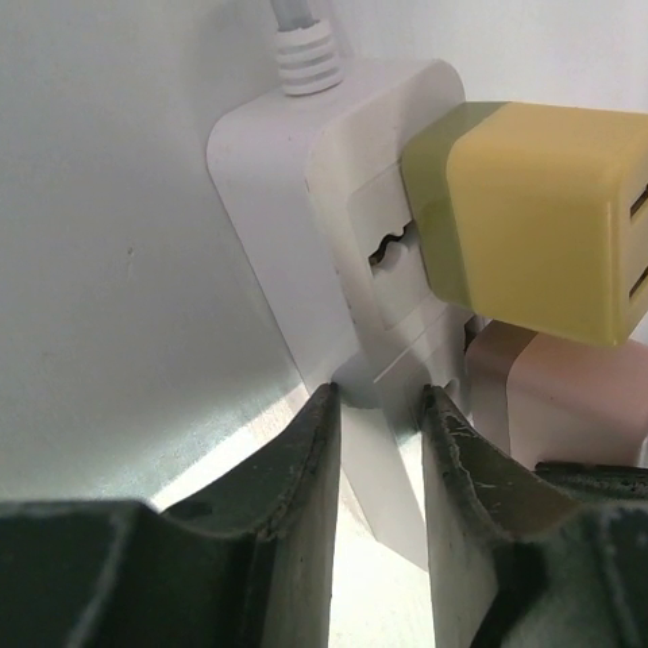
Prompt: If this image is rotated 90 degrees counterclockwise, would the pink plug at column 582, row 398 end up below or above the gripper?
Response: Above

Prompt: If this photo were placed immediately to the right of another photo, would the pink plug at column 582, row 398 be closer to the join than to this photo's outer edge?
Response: No

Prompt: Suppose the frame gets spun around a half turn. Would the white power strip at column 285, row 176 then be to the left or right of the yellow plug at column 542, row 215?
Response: Right

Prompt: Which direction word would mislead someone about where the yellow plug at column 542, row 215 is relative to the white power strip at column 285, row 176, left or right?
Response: Left

